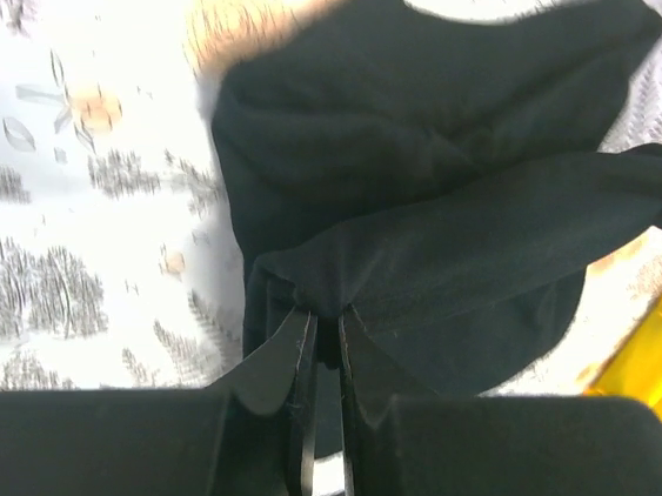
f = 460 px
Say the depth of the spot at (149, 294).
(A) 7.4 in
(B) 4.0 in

A

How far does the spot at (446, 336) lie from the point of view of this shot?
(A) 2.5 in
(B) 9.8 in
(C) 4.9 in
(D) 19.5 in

B

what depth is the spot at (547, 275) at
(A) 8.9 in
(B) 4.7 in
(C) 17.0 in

A

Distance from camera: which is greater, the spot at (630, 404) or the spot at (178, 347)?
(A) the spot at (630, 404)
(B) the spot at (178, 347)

B

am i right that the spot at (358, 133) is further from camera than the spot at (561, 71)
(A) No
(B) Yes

A

